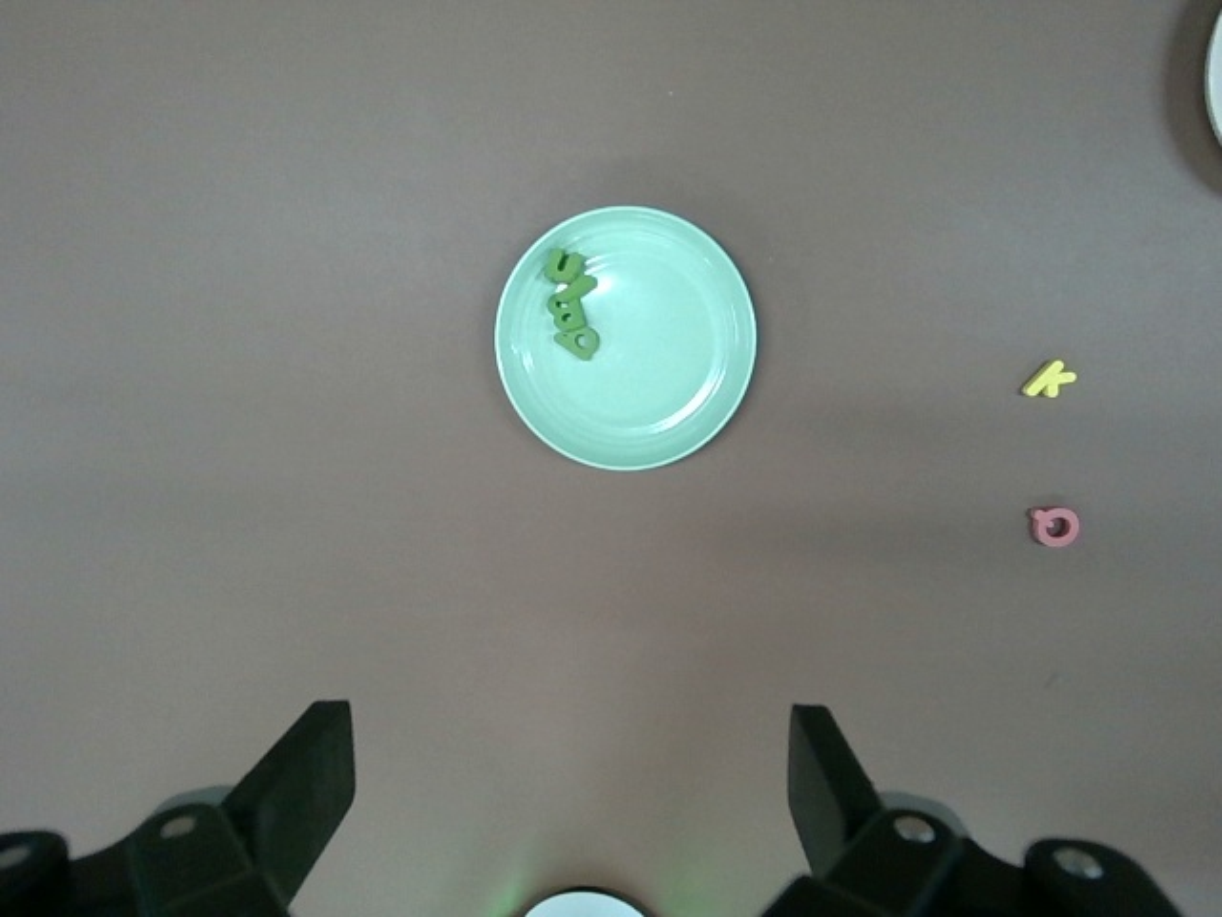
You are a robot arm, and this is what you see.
How wide must the gripper open to fit around the green plate (m)?
0.200 m
